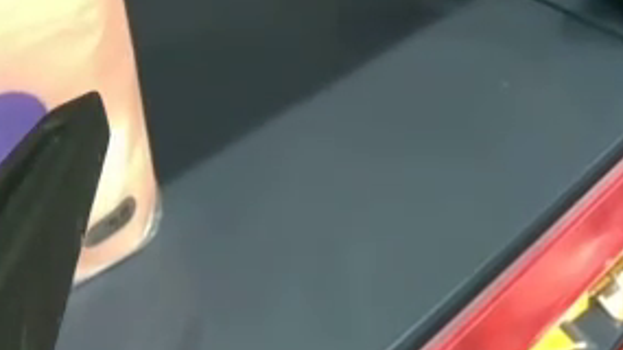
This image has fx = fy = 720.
Comparing pixel x=9, y=226 and pixel x=468, y=18, the more distant object is pixel x=468, y=18.
Comparing pixel x=304, y=138 and pixel x=595, y=329, the more distant object is pixel x=595, y=329.
Comparing pixel x=5, y=327 and pixel x=226, y=307, the more distant object is pixel x=226, y=307.
The depth of pixel x=501, y=235 is 11.5 inches.
